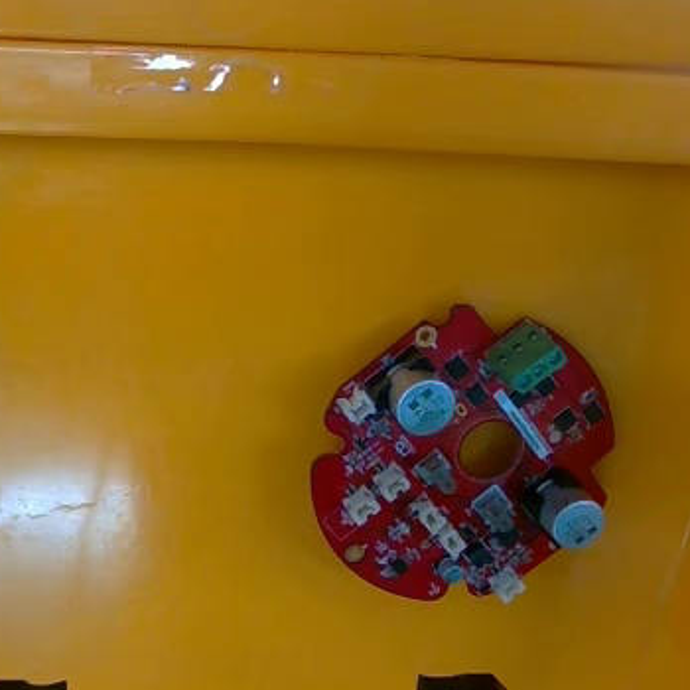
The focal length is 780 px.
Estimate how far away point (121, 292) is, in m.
0.210
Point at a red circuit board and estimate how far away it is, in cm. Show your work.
Location: (377, 501)
Edges: (351, 567), (571, 347)
Size in the image = sqrt((571 - 351)^2 + (567 - 347)^2) = 311 px
Actual size: about 9.1 cm
Distance from the camera = focal length * actual size / size in the image = 780 * 9.1 / 311 = 22.8 cm
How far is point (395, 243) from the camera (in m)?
0.205
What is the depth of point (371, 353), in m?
0.219
